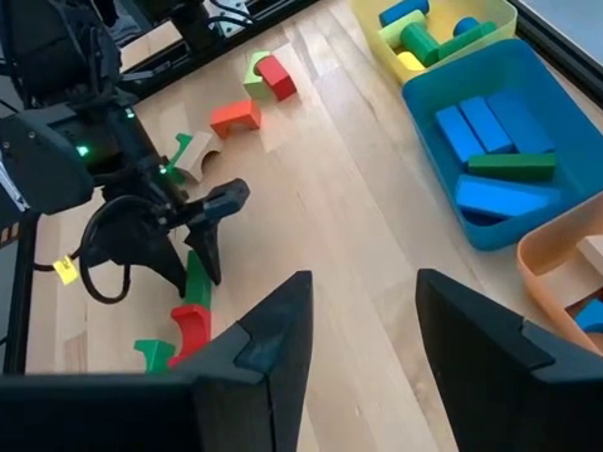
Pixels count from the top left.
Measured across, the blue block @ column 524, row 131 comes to thirty-one millimetres.
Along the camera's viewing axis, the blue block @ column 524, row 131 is three hundred ninety-nine millimetres out.
